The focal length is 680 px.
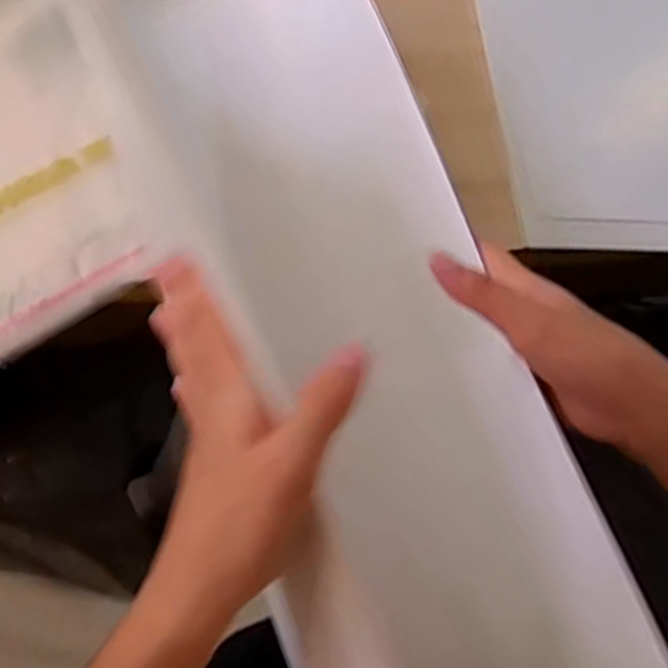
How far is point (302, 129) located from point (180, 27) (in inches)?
5.91

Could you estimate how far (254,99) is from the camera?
1.595 ft

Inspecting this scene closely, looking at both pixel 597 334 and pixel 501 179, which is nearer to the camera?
pixel 597 334

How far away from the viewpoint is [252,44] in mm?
495

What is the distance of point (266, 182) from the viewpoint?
475 millimetres

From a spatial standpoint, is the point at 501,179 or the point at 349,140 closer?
the point at 349,140

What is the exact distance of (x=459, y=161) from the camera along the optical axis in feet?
1.868

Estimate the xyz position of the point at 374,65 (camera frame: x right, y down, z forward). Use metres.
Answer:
(0.024, -0.178, 0.453)

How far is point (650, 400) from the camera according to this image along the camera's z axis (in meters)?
0.331

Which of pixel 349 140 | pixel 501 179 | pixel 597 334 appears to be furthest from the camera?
pixel 501 179

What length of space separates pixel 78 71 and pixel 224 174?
0.497ft

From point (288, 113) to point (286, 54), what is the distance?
0.151 feet

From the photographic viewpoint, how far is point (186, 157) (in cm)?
48.9

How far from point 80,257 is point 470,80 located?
34.9 cm

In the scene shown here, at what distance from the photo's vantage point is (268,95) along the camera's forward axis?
0.484m

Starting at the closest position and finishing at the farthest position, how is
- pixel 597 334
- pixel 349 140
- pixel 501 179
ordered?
1. pixel 597 334
2. pixel 349 140
3. pixel 501 179

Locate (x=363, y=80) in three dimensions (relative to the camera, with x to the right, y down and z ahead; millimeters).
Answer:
(17, -170, 456)

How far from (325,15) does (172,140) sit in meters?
0.140

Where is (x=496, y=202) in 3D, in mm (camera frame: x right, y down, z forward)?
(119, -103, 551)

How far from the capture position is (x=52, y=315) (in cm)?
44.3

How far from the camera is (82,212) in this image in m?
0.472

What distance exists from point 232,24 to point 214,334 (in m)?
0.322

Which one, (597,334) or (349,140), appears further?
(349,140)
